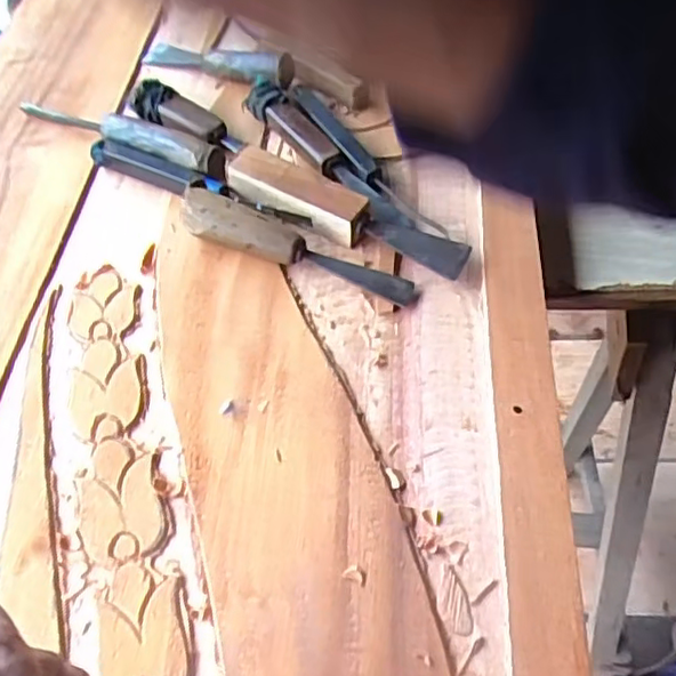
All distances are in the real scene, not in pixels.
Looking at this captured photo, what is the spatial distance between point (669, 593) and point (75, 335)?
1.20 meters

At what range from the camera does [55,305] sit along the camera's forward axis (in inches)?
22.40

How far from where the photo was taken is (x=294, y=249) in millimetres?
560

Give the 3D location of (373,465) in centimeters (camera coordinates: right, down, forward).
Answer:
(2.4, 8.5, 47.0)

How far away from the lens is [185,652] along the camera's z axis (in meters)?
0.41

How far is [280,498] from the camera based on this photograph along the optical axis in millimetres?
459

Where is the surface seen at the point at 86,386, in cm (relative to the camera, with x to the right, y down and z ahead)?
(-18.5, 3.6, 52.0)

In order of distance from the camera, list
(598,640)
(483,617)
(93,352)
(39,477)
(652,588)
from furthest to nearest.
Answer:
(652,588)
(598,640)
(93,352)
(39,477)
(483,617)

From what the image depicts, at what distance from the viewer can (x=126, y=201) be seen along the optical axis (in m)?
0.64

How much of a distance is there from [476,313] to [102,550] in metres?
0.31

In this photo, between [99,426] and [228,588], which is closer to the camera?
[228,588]

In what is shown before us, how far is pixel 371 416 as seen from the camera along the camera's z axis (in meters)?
0.49

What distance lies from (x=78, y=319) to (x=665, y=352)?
54.9 cm

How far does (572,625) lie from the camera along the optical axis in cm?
40.1

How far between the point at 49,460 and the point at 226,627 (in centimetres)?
17.4

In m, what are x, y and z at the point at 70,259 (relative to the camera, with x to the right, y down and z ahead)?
(-0.225, -0.066, 0.595)

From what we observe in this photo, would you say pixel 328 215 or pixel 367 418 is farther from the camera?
pixel 328 215

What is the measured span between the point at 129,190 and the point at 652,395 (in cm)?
56.0

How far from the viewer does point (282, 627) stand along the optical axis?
0.41 meters

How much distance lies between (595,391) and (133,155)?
66.4 centimetres

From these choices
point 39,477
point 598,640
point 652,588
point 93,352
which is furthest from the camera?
point 652,588

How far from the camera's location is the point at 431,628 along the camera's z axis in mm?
406

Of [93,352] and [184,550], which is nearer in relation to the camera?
[184,550]
